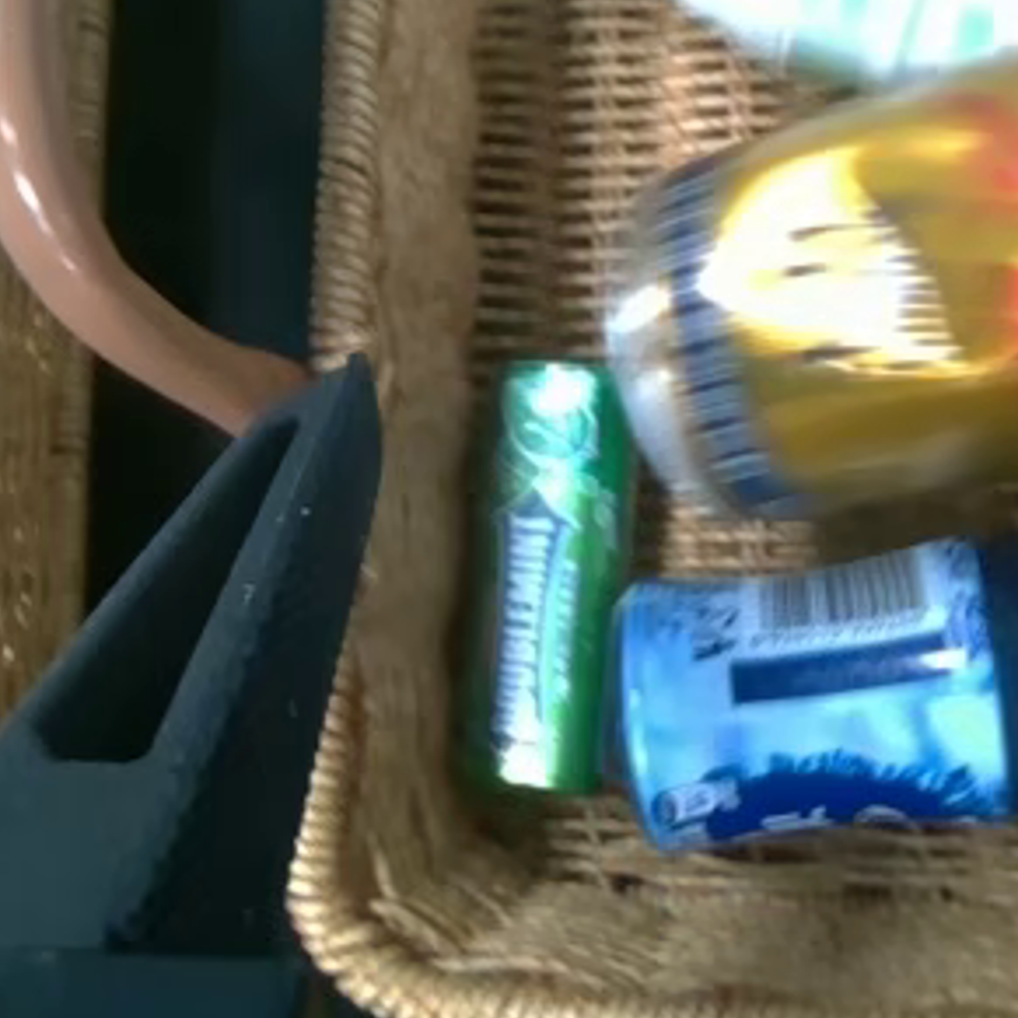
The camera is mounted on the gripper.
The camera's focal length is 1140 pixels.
Side to side, the width of the green pack at <547, 571> is about 3 centimeters.
From the yellow can at <974, 264> to the blue jar at <862, 690> it is 7 centimeters.
End to end, the green pack at <547, 571> spans about 8 centimeters.
Measured from the camera, the closer of the green pack at <547, 571> and the yellow can at <974, 264> is the yellow can.
